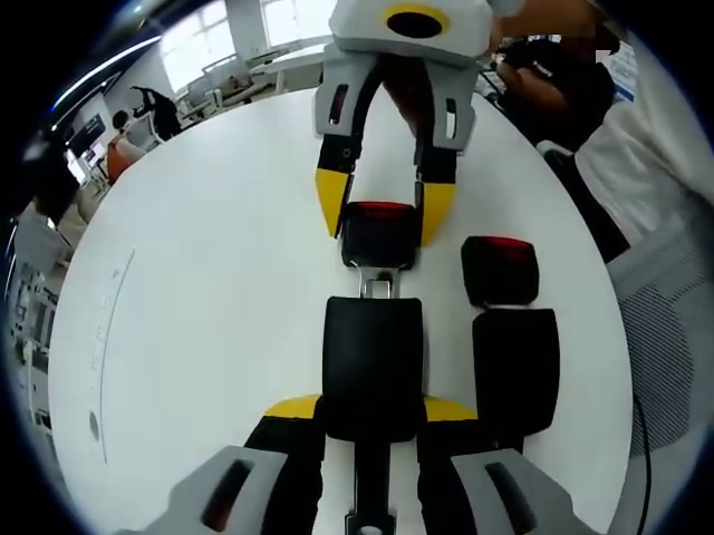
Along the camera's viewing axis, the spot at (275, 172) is 23 centimetres out.
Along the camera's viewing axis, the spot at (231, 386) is 13 centimetres out.
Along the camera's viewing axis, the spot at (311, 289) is 16 centimetres out.
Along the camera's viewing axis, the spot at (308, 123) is 29 centimetres out.
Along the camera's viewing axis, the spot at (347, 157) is 13 centimetres out.
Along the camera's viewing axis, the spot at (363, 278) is 16 centimetres out.
